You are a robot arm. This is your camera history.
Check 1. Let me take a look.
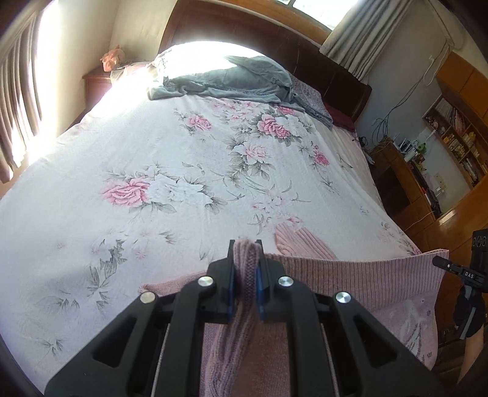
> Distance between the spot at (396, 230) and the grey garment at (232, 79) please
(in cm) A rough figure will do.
98cm
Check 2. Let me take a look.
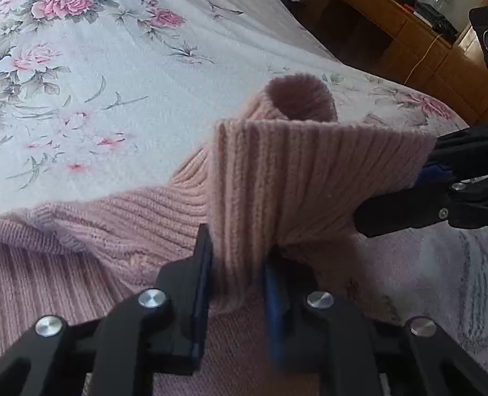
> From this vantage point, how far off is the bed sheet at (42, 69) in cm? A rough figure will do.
46cm
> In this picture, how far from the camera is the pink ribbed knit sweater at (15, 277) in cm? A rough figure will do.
14cm
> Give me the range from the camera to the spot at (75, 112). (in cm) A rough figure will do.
41cm
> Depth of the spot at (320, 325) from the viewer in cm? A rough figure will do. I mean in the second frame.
8cm
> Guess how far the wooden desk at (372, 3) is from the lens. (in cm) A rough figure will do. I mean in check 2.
170cm
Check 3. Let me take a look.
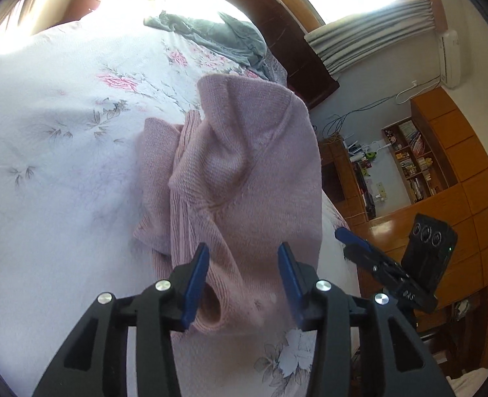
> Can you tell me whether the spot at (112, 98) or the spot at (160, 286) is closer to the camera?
the spot at (160, 286)
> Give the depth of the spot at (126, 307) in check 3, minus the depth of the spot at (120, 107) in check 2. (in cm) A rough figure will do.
-37cm
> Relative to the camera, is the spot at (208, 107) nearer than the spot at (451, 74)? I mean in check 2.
yes
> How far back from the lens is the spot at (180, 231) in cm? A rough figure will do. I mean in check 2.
15cm
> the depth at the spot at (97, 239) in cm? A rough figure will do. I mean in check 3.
15cm
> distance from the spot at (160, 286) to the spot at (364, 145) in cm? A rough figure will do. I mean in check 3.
313cm
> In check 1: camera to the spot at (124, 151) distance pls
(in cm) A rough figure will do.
38cm
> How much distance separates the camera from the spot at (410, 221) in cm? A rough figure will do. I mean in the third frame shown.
147cm
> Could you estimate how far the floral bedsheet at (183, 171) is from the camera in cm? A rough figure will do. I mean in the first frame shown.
42cm
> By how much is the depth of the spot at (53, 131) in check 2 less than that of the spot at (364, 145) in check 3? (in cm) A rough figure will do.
212cm
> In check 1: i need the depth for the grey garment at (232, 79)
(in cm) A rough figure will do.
76cm
